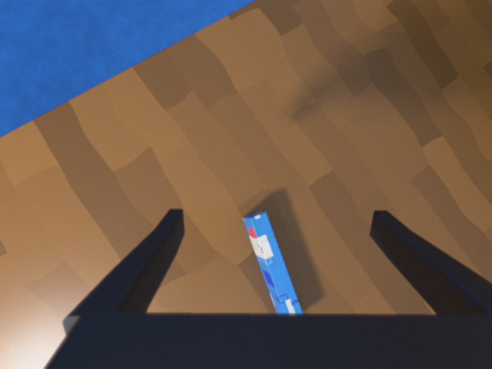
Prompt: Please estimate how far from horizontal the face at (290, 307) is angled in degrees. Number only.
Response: 0

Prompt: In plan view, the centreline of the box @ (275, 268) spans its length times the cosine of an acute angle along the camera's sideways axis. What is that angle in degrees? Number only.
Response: 70

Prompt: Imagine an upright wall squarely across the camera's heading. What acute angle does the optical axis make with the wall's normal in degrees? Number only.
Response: 77

